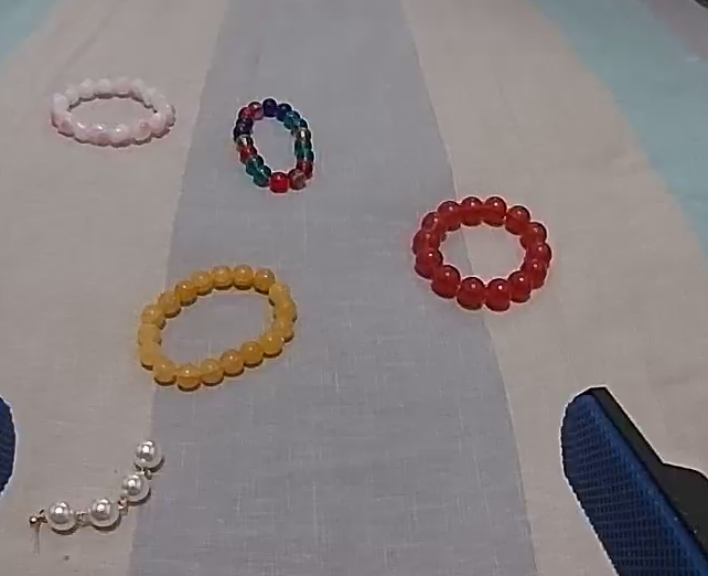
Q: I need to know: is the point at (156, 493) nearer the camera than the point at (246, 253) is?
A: Yes.
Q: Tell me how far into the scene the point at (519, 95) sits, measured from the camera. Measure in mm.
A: 460 mm.
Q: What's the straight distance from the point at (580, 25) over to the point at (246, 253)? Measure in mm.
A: 429 mm.
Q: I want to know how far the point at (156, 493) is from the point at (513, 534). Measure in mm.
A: 135 mm.
